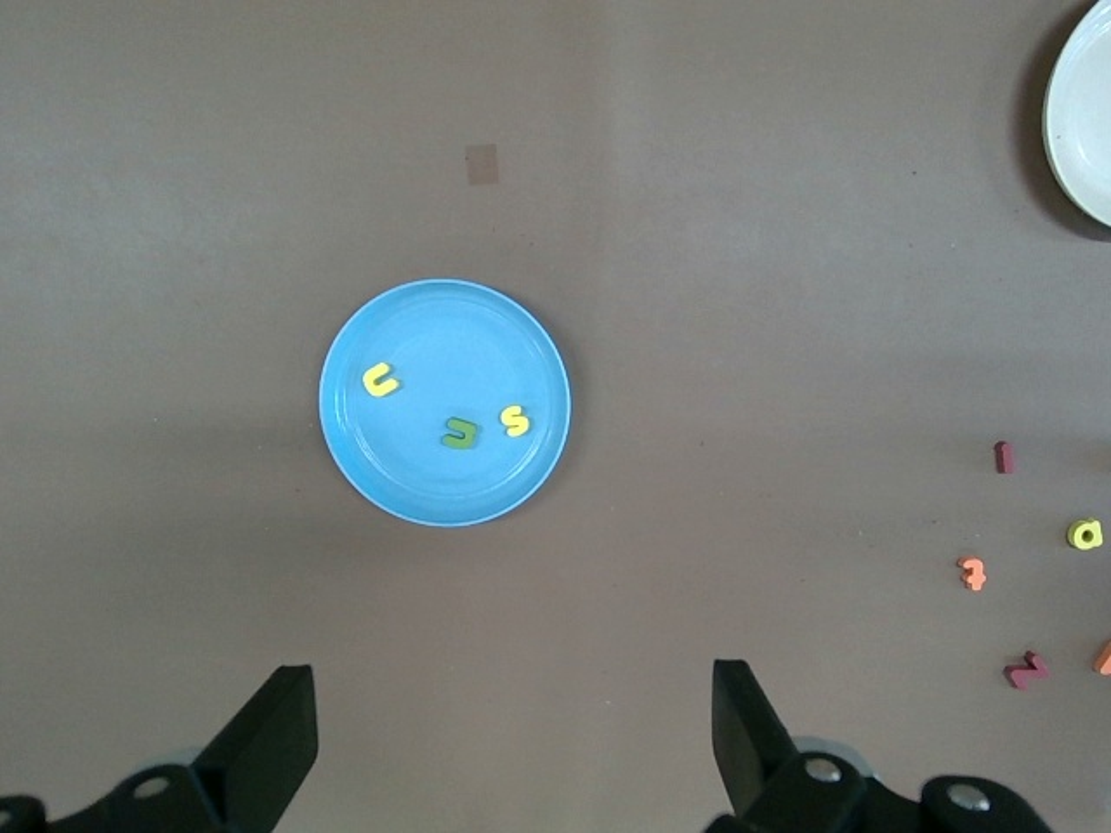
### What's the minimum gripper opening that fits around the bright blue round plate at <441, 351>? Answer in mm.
198 millimeters.

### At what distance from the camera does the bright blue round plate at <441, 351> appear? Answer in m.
0.544 meters.

